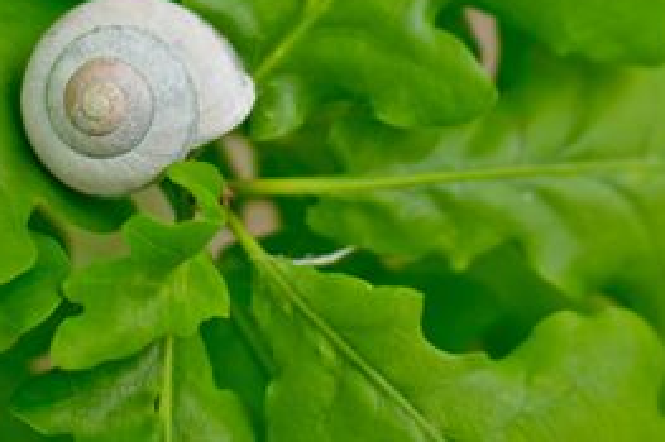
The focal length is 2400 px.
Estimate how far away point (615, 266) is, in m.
0.220
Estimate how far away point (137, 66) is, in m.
0.201
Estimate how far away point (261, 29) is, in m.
0.211
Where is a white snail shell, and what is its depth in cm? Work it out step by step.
Position in the image: (130, 92)
Edge pixels: (24, 125), (236, 56)
Span in pixels = √((236 - 24)² + (125 - 56)²) = 223 px
Physical span ≈ 1.9 cm
Depth = focal length × physical span / span in pixels = 2400 × 1.9 / 223 = 20.4 cm
